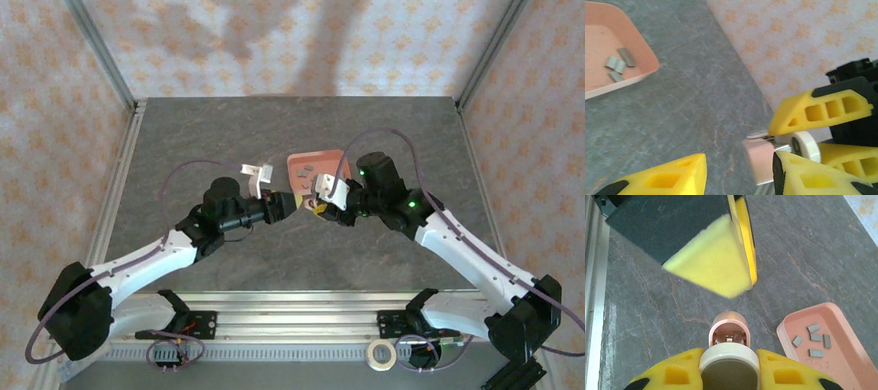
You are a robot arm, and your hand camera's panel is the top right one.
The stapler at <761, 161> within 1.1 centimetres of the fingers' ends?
No.

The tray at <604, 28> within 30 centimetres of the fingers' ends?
No.

